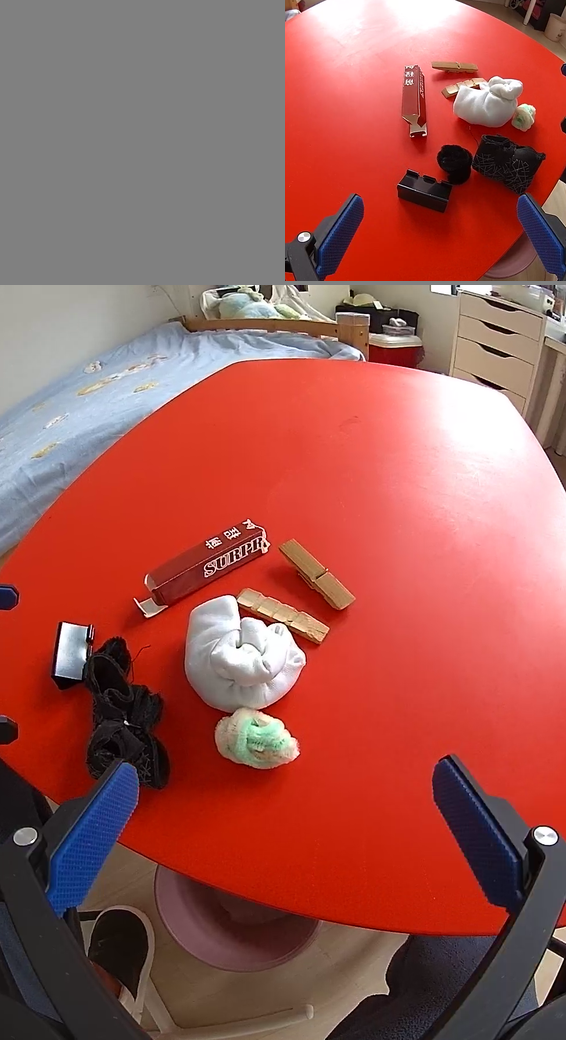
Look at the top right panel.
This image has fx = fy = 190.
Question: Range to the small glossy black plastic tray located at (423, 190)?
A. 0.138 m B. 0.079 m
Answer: A

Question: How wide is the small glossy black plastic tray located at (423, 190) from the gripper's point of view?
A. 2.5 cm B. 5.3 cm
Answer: A

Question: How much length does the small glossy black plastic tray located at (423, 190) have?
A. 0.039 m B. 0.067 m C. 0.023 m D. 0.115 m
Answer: A

